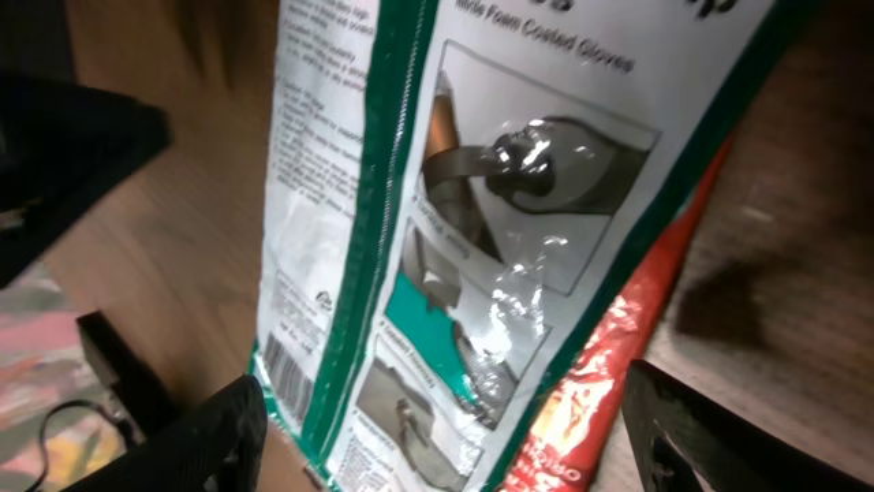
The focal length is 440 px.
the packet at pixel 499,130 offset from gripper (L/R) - right by 1.4 centimeters
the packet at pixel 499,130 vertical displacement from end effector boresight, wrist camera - up by 5.4 centimeters
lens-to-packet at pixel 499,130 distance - 9.3 centimeters
